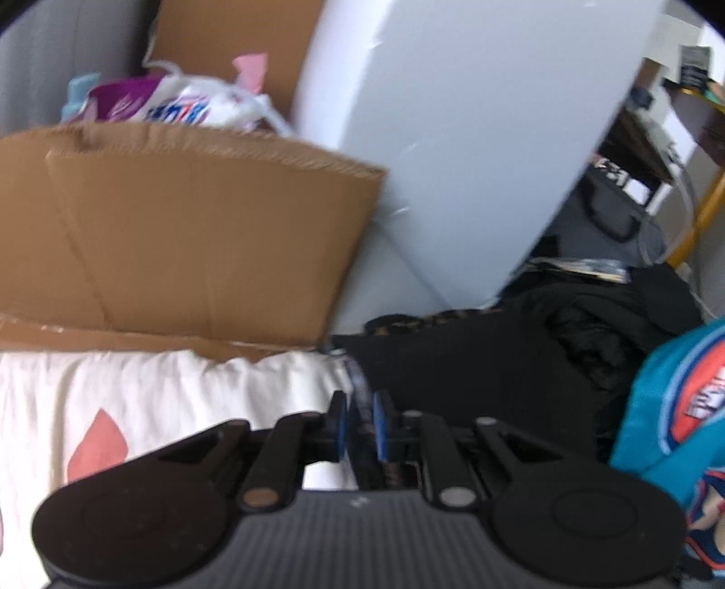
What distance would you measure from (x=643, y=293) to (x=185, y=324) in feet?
2.074

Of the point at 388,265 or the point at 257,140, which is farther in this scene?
the point at 388,265

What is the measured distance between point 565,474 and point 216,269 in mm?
256

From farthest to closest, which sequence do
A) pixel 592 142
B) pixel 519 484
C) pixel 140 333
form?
pixel 140 333 → pixel 592 142 → pixel 519 484

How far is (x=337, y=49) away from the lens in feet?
0.712

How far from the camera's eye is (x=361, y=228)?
0.223 m

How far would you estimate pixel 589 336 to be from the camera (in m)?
0.324

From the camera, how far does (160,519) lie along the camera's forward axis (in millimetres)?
49

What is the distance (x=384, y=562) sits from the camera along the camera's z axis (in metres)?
0.045

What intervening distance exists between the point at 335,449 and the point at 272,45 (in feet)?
1.659

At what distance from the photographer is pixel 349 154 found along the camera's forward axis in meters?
0.216

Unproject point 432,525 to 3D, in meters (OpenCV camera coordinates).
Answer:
(0.013, 0.037, 0.053)

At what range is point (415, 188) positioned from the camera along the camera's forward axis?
248 mm

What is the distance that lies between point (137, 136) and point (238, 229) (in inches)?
4.39

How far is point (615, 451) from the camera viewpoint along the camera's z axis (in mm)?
267

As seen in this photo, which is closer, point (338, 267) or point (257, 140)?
point (257, 140)

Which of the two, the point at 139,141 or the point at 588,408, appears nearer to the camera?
the point at 139,141

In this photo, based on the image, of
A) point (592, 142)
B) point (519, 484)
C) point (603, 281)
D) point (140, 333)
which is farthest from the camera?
point (603, 281)

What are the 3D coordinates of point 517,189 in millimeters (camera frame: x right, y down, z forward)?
(142, -122, 263)

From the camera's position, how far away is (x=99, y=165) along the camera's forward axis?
5.96 inches

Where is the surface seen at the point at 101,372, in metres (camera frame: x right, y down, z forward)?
(-0.244, 0.045, 0.244)

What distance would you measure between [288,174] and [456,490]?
0.185m

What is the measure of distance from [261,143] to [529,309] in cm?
33.3
